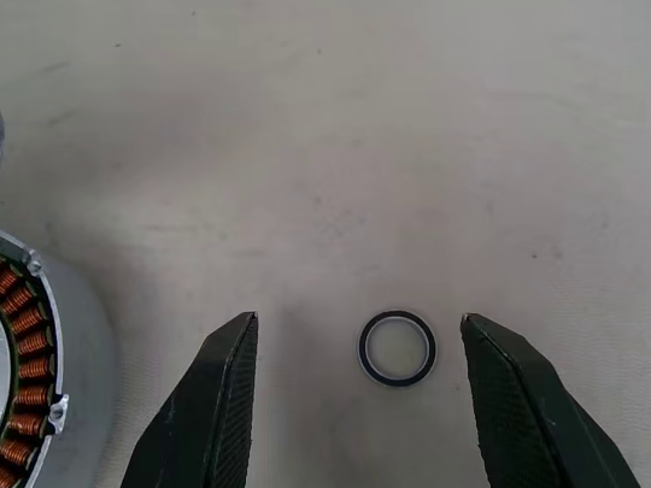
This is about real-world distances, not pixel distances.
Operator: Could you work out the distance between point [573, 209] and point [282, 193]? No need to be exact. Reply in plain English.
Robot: roughly 0.08 m
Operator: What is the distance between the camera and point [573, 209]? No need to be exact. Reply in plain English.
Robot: Somewhere near 0.13 m.
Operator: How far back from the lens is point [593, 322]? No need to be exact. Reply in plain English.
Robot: Looks like 0.12 m.
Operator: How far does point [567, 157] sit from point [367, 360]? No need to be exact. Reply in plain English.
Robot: Estimated: 0.08 m.
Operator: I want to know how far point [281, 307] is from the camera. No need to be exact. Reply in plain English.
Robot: Estimated at 0.12 m.
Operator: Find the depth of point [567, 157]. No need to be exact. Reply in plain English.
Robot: 0.13 m, roughly.
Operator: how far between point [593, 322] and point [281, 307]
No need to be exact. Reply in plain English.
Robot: About 0.08 m.
